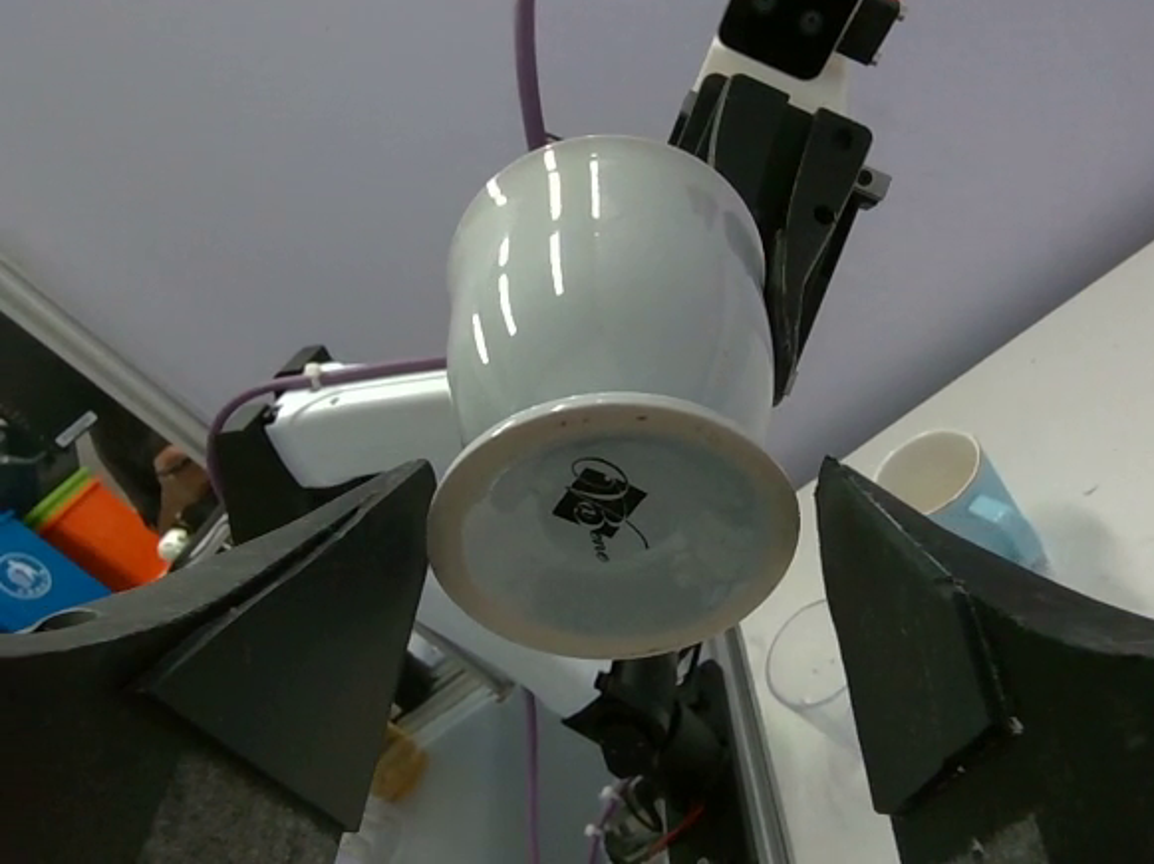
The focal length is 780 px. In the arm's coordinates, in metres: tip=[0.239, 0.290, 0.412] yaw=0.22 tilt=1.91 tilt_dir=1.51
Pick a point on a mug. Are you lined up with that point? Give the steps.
Mug: pixel (616, 515)
Going straight down, the gripper lands: below the image
Error right in the image ≈ -0.002 m
Error up in the image ≈ -0.010 m, after correcting for the viewing angle (in raw pixels, the point is above the landing spot)
Image right, in the arm's axes = (cos(yaw), sin(yaw)) = (cos(0.22), sin(0.22)) = (0.976, 0.218)
Image up, in the arm's axes = (-sin(yaw), cos(yaw)) = (-0.218, 0.976)
Move = error right × image right + error up × image up = -0.002 × (0.976, 0.218) + (-0.010) × (-0.218, 0.976) = (0.000, -0.010) m
Target = tip + move = (0.239, 0.290) + (0.000, -0.010) = (0.239, 0.280) m
Length of the move = √(0.000² + (-0.010)²) = 0.010 m
Lined up (within 0.02 m)? 0.010 < 0.02, so yes
